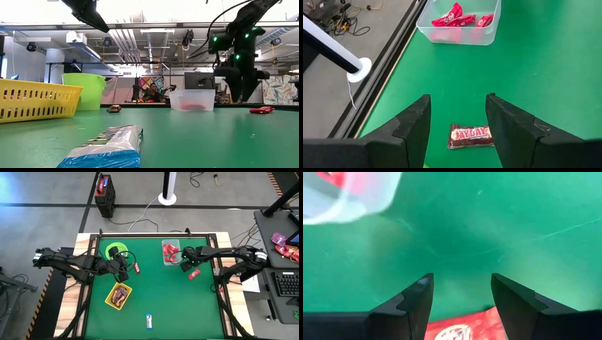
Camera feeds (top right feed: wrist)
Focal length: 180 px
side-to-side offset of the brown PayDay bar near <470, 135> from fingertips
A rough figure will do. Right 35 millimetres.
From the end effector's own viewpoint, up or down to point at the brown PayDay bar near <470, 135>? Down.
Determine the axial distance between the fingertips and the brown PayDay bar near <470, 135>. A rough figure will do. 142 millimetres.
